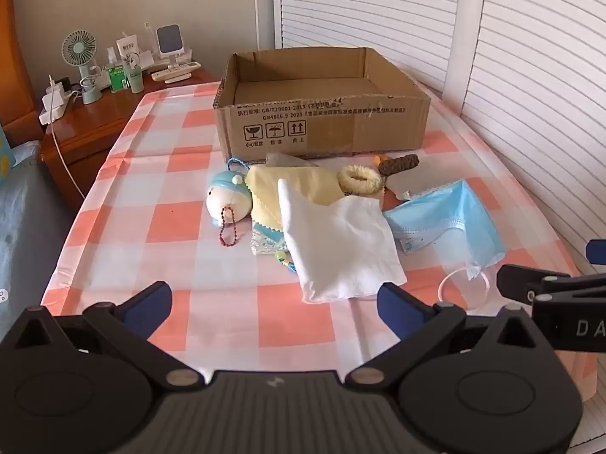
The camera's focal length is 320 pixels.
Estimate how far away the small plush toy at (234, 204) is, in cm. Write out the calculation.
Real span: about 4.1 cm
Edges: (210, 215), (251, 198)
Apparent span = sqrt((251 - 210)^2 + (215 - 198)^2) = 44 px
Distance = focal length * real span / apparent span = 320 * 4.1 / 44 = 29.8 cm
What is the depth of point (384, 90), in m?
0.470
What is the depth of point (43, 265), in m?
0.468
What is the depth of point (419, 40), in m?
0.548
